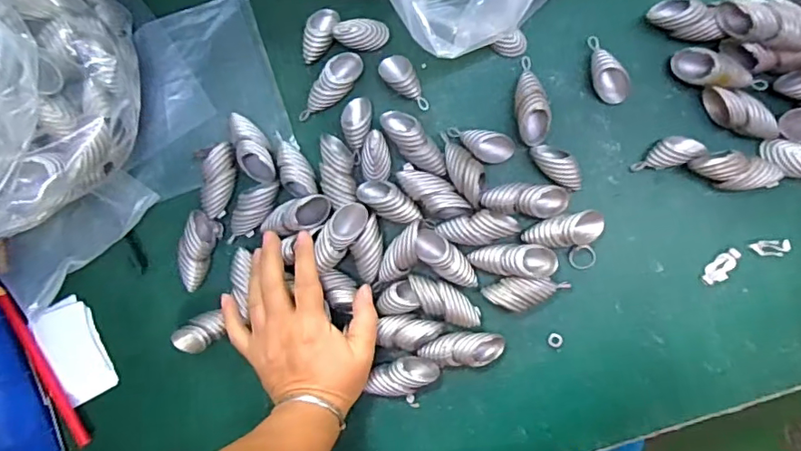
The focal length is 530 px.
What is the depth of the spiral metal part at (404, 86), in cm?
44.3
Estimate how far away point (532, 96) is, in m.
0.418
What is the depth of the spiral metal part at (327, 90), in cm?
44.8
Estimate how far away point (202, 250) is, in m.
0.446
